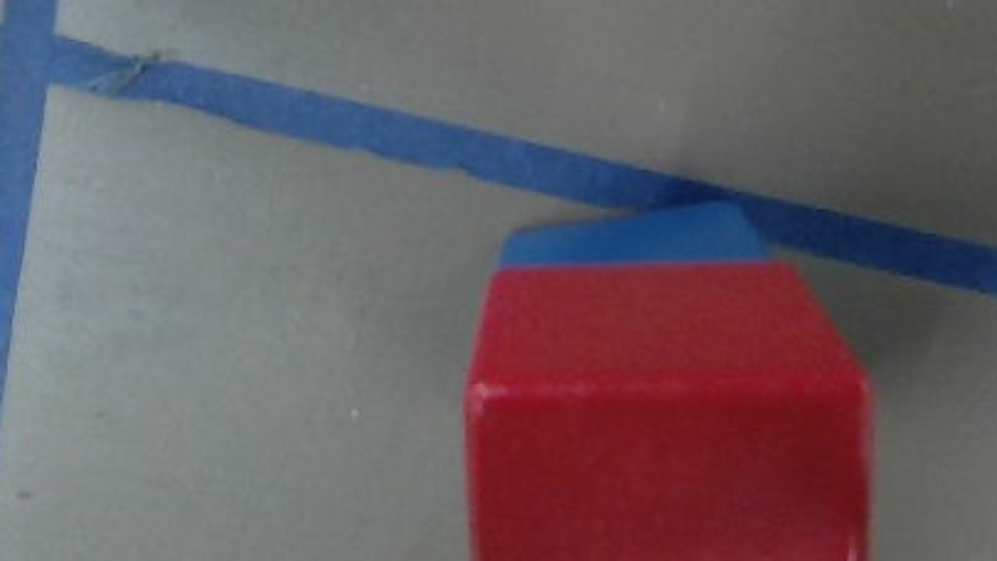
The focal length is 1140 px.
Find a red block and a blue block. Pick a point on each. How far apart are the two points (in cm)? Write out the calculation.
Red block: at (670, 414), depth ≈ 13.8 cm
Blue block: at (715, 230), depth ≈ 21.0 cm
Difference across the image ≈ 2.4 cm
Depth difference = 21.0 - 13.8 = 7.2 cm
Total distance = √(difference across the image² + depth difference²) = √(2.4² + 7.2²) = 7.6 cm
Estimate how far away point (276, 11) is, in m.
0.22
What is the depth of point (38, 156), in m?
0.23
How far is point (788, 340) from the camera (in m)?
0.15
